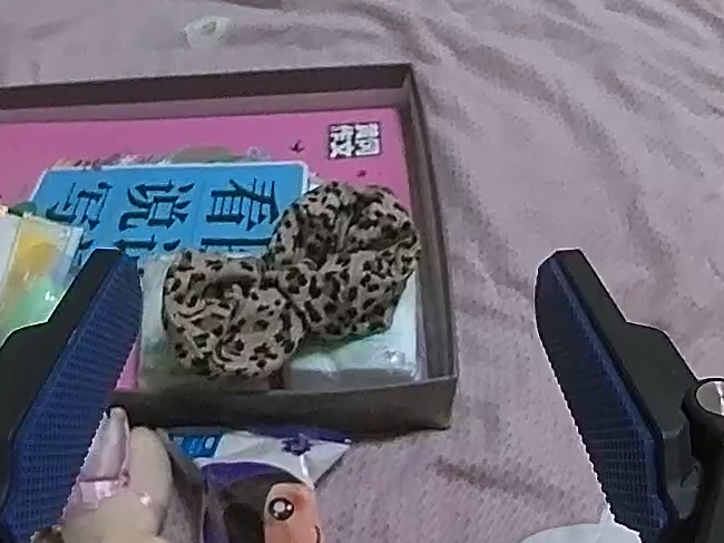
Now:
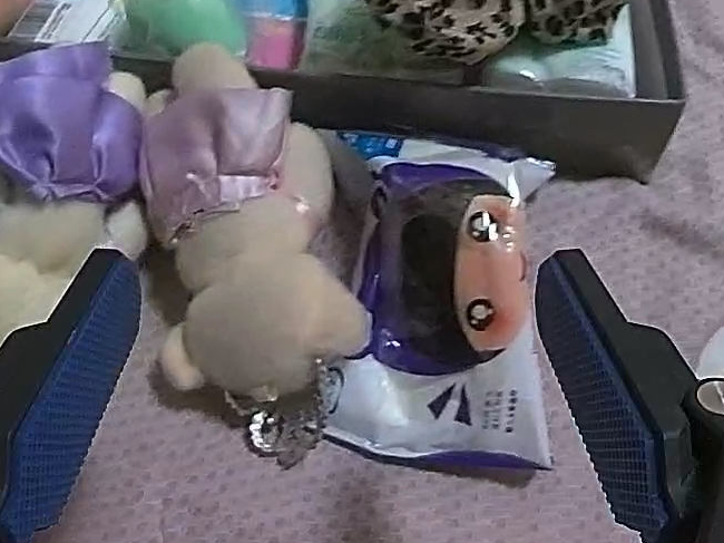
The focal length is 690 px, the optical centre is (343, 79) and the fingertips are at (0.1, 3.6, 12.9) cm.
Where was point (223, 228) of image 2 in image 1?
[89, 520]
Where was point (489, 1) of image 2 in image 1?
[272, 323]
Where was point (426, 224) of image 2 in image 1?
[238, 509]
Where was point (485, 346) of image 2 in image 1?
out of view
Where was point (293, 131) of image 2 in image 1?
[135, 436]
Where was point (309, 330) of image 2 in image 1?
out of view
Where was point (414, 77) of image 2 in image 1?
[227, 381]
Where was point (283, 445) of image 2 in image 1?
out of view
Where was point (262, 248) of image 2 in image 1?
[120, 535]
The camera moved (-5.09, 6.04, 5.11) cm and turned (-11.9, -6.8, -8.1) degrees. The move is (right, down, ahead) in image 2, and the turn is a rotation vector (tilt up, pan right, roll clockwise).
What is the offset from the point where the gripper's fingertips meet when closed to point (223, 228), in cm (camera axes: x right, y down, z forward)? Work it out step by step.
Match in image 1: (89, 520)
Lens distortion: too large to triangulate
Depth ≈ 18.7 cm
Right of the camera = (x - centre x) * depth / focal length = (223 - 343) * 18.7 / 690 = -3.3 cm
Down from the camera = (y - centre y) * depth / focal length = (228 - 79) * 18.7 / 690 = 4.0 cm
Offset = (right, down, depth) - fingertips = (-3.3, 4.0, 18.7) - (0.1, 3.6, 12.9) = (-3.4, 0.4, 5.8) cm
Is that point where the fingertips would close? no
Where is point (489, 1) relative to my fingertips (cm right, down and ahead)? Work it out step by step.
Match in image 1: (272, 323)
Lens distortion: too large to triangulate
Depth ≈ 21.1 cm
Right of the camera = (x - centre x) * depth / focal length = (489 - 343) * 21.1 / 690 = 4.5 cm
Down from the camera = (y - centre y) * depth / focal length = (1 - 79) * 21.1 / 690 = -2.4 cm
Offset = (right, down, depth) - fingertips = (4.5, -2.4, 21.1) - (0.1, 3.6, 12.9) = (4.4, -6.0, 8.2) cm
Is that point where the fingertips would close? no
